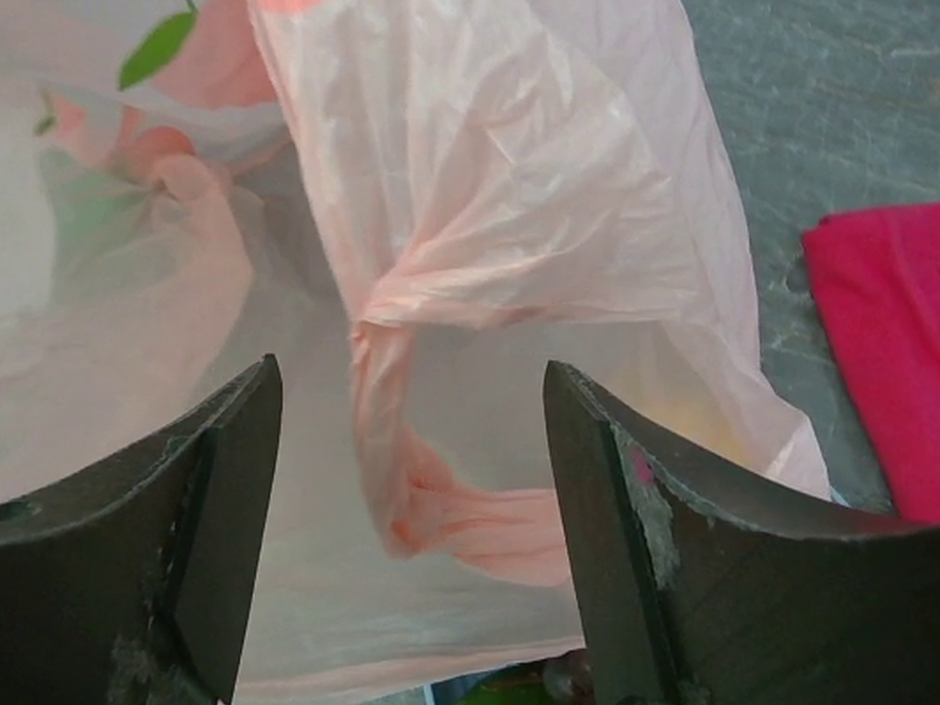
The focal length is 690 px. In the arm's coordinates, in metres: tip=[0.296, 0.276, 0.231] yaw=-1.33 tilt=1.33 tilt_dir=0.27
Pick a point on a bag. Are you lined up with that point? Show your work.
Bag: pixel (500, 195)
Going straight down, the gripper lands at: (411, 380)
Gap right in the image ≈ 0.021 m
Gap up in the image ≈ 0.019 m
Image right, in the arm's axes = (cos(yaw), sin(yaw)) = (cos(-1.33), sin(-1.33)) = (0.238, -0.971)
Image up, in the arm's axes = (-sin(yaw), cos(yaw)) = (0.971, 0.238)
Move = gap right · image right + gap up · image up = 0.021 · (0.238, -0.971) + 0.019 · (0.971, 0.238) = (0.023, -0.016) m
Goal = tip + move = (0.296, 0.276) + (0.023, -0.016) = (0.319, 0.260) m
Length of the move = √(0.023² + (-0.016)²) = 0.028 m
Lined up (within 0.02 m)? 0.028 ≥ 0.02, so no
